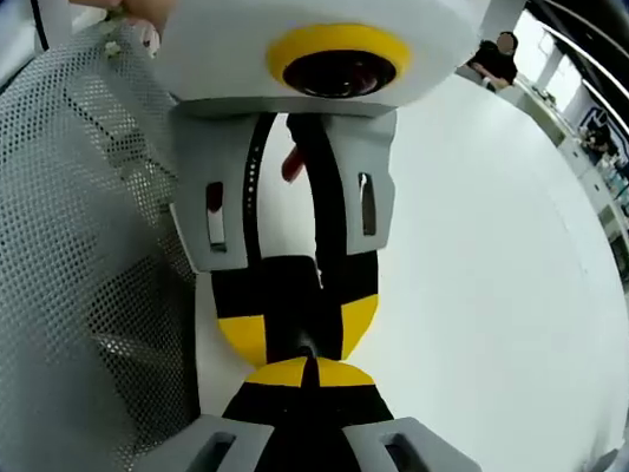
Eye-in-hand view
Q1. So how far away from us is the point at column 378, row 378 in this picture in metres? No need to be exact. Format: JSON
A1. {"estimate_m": 0.14}

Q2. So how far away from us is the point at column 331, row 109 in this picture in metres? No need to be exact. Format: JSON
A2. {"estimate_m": 0.08}

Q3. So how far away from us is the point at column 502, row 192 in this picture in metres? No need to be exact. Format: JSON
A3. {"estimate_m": 0.28}

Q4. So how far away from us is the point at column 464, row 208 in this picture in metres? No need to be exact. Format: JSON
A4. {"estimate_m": 0.24}

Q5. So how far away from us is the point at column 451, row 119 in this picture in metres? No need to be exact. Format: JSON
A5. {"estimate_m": 0.35}

